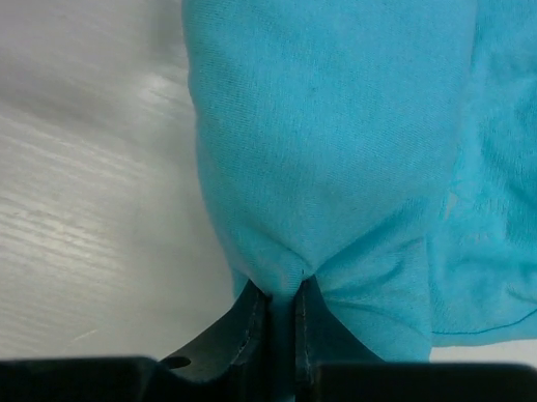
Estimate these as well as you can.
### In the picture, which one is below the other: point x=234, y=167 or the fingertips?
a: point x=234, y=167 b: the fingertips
b

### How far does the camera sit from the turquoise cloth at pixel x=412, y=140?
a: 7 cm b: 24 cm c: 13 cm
c

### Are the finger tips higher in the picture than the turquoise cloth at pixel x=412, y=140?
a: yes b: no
b

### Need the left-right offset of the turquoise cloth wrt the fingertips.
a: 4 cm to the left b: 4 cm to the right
b

